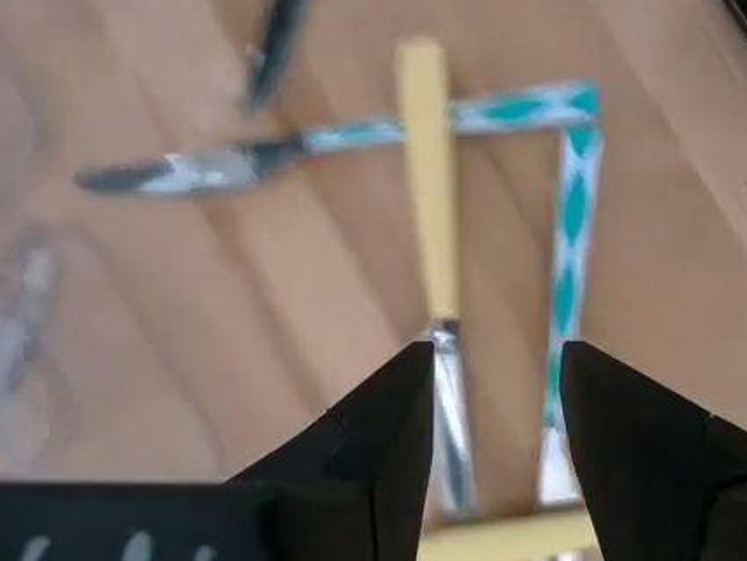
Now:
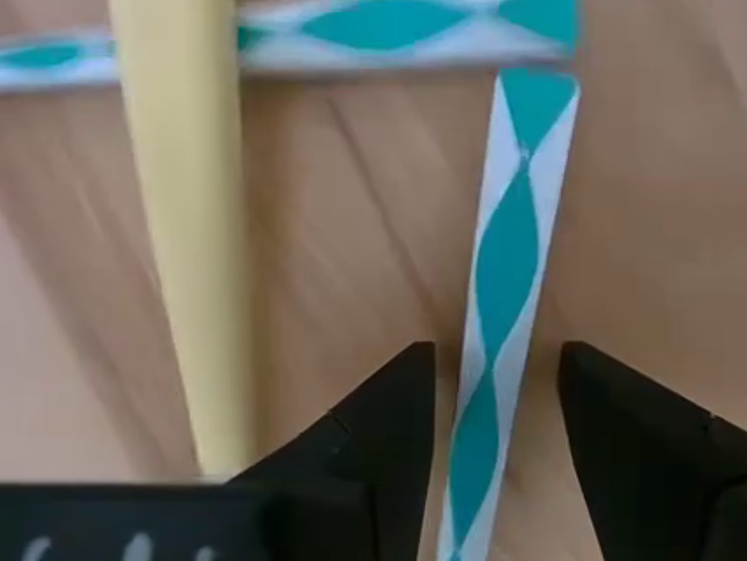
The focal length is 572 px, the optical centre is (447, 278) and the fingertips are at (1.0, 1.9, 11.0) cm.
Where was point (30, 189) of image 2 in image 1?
[342, 202]
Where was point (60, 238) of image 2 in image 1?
[358, 225]
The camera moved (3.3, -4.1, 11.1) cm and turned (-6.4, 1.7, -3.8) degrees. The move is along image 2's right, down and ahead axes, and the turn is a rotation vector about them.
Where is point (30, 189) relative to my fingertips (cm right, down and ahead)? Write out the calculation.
In image 1: (342, 202)
Lens distortion: small
Corrected for the turn = (342, 202) rotated by (6.4, -1.7, 3.8) degrees = (329, 127)
Shift in x = 329 - 30 = 299 px
Pixels from centre = 329 - 447 = -118 px
Depth = (focal length · move right - pixels from centre · move ahead) / shift = (572 · 3.3 - (-118) · 11.1) / 299 = (1887.6 - (-1309.8)) / 299 = 3197.4 / 299 = 10.7 cm
Right of the camera = (x - centre x) · depth / focal length = (30 - 447) · 10.7 / 572 = -7.8 cm
Down from the camera = (y - centre y) · depth / focal length = (189 - 278) · 10.7 / 572 = -1.7 cm
Offset = (right, down, depth) - fingertips = (-7.8, -1.7, 10.7) - (1.0, 1.9, 11.0) = (-8.8, -3.6, -0.3) cm
If I closed now, would that point be between the fingertips? no
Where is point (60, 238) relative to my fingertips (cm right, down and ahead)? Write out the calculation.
In image 1: (358, 225)
Lens distortion: small
Corrected for the turn = (358, 225) rotated by (6.4, -1.7, 3.8) degrees = (345, 153)
Shift in x = 345 - 60 = 285 px
Pixels from centre = 345 - 447 = -102 px
Depth = (focal length · move right - pixels from centre · move ahead) / shift = (572 · 3.3 - (-102) · 11.1) / 285 = (1887.6 - (-1132.2)) / 285 = 3019.8 / 285 = 10.6 cm
Right of the camera = (x - centre x) · depth / focal length = (60 - 447) · 10.6 / 572 = -7.2 cm
Down from the camera = (y - centre y) · depth / focal length = (238 - 278) · 10.6 / 572 = -0.7 cm
Offset = (right, down, depth) - fingertips = (-7.2, -0.7, 10.6) - (1.0, 1.9, 11.0) = (-8.2, -2.6, -0.4) cm
If I closed now, would that point be between the fingertips? no
